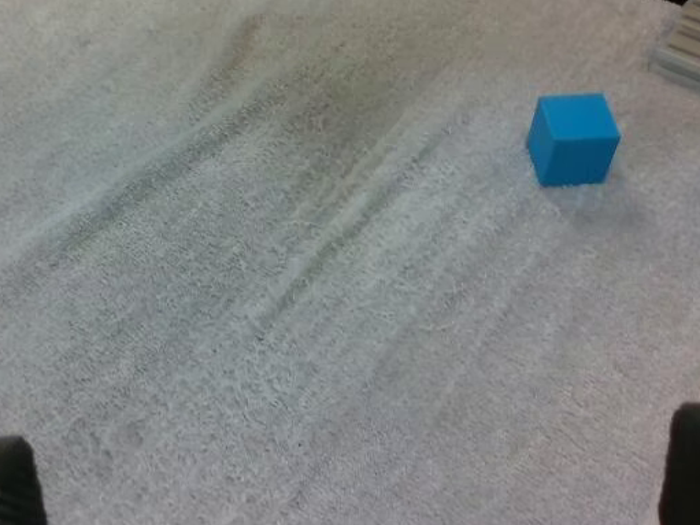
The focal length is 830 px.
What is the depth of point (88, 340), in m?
0.43
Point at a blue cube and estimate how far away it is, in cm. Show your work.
Location: (574, 137)
Edges: (527, 142), (619, 138)
Size in the image = sqrt((619 - 527)**2 + (142 - 138)**2) = 92 px
True size ~ 5.4 cm
Depth = focal length * true size / size in the image = 830 * 5.4 / 92 = 48.7 cm
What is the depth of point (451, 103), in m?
0.54
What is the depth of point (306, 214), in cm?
48.3
